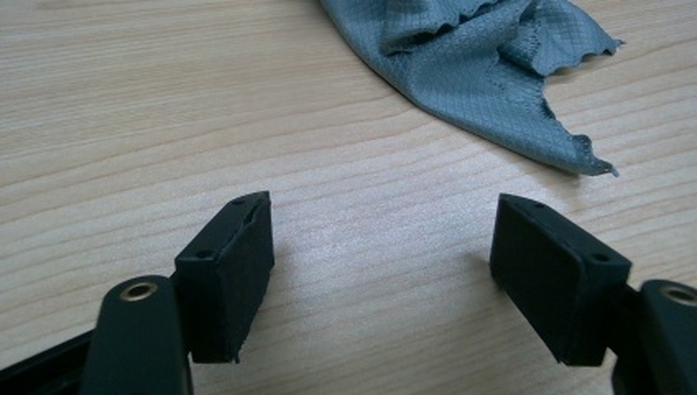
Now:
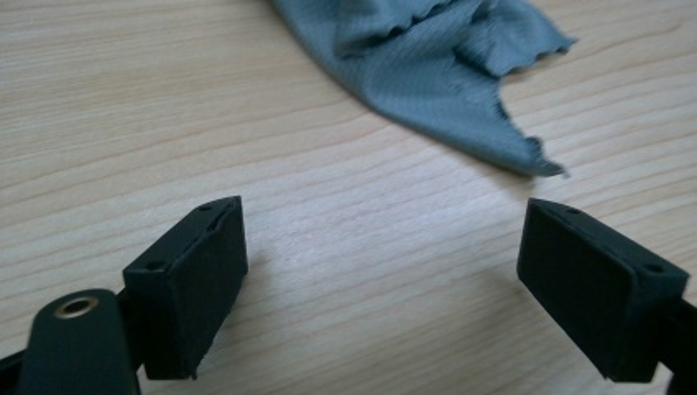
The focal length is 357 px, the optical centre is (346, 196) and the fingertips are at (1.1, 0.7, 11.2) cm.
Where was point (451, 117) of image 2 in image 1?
[495, 115]
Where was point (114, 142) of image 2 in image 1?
[169, 129]
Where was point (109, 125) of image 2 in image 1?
[165, 114]
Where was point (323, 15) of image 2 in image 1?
[369, 14]
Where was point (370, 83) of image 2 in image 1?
[415, 79]
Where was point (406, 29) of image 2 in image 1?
[454, 27]
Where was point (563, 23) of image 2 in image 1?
[609, 25]
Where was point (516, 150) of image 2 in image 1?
[562, 148]
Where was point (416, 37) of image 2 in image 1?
[464, 35]
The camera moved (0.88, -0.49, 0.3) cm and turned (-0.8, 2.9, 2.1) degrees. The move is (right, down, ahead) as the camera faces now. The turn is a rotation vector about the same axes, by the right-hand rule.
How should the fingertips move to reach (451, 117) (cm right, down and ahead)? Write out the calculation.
In image 1: (495, 115)
Lens distortion: small
Without the rotation = (495, 115) rotated by (0.8, -2.9, -2.1) degrees = (472, 106)
Shift in x = 472 - 451 = 21 px
Pixels from centre = 472 - 346 = 126 px
Depth = (focal length * move right - pixels from centre * move ahead) / shift = (357 * 0.88 - 126 * 0.3) / 21 = (314.16 - 37.8) / 21 = 276.36 / 21 = 13.2 cm
Right of the camera = (x - centre x) * depth / focal length = (451 - 346) * 13.2 / 357 = 3.9 cm
Down from the camera = (y - centre y) * depth / focal length = (117 - 196) * 13.2 / 357 = -2.9 cm
From the fingertips = (right, down, depth) - fingertips = (3.9, -2.9, 13.2) - (1.1, 0.7, 11.2) = (2.8, -3.6, 2.0) cm
Between the fingers? no
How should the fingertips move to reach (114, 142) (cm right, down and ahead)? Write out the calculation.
In image 1: (169, 129)
Lens distortion: small
Without the rotation = (169, 129) rotated by (0.8, -2.9, -2.1) degrees = (143, 129)
Shift in x = 143 - 114 = 29 px
Pixels from centre = 143 - 346 = -203 px
Depth = (focal length * move right - pixels from centre * move ahead) / shift = (357 * 0.88 - (-203) * 0.3) / 29 = (314.16 - (-60.9)) / 29 = 375.06 / 29 = 12.9 cm
Right of the camera = (x - centre x) * depth / focal length = (114 - 346) * 12.9 / 357 = -8.4 cm
Down from the camera = (y - centre y) * depth / focal length = (142 - 196) * 12.9 / 357 = -2.0 cm
From the fingertips = (right, down, depth) - fingertips = (-8.4, -2.0, 12.9) - (1.1, 0.7, 11.2) = (-9.5, -2.7, 1.7) cm
Between the fingers? no
